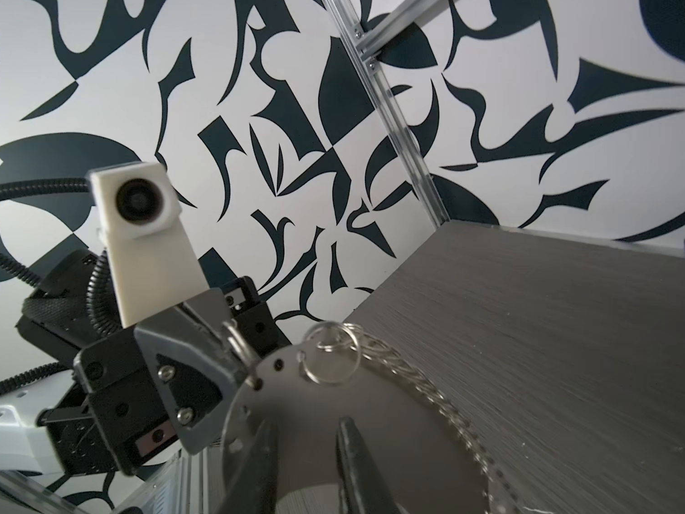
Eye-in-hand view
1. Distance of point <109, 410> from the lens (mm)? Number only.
132
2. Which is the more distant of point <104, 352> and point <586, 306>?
point <586, 306>
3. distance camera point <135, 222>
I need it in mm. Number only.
141
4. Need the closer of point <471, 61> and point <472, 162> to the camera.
point <471, 61>
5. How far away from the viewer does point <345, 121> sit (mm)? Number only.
672
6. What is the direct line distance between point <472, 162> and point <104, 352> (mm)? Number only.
656
